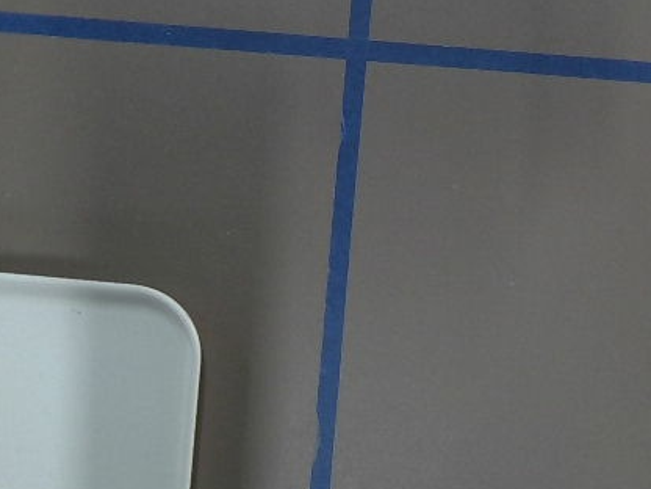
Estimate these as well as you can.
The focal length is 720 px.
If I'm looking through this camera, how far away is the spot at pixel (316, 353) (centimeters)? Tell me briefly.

36.4 centimetres, roughly.

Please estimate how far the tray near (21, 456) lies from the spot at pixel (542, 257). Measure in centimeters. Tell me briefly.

Straight line: 27.8 centimetres.

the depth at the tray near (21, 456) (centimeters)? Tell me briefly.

About 37.1 centimetres.

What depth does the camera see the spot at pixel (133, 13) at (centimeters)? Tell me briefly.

Roughly 36.0 centimetres from the viewpoint.

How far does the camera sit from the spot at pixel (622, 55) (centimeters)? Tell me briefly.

34.7 centimetres, roughly.

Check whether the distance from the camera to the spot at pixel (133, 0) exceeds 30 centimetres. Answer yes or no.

yes

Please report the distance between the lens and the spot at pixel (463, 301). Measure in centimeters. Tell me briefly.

The camera is 35.8 centimetres from the spot at pixel (463, 301).

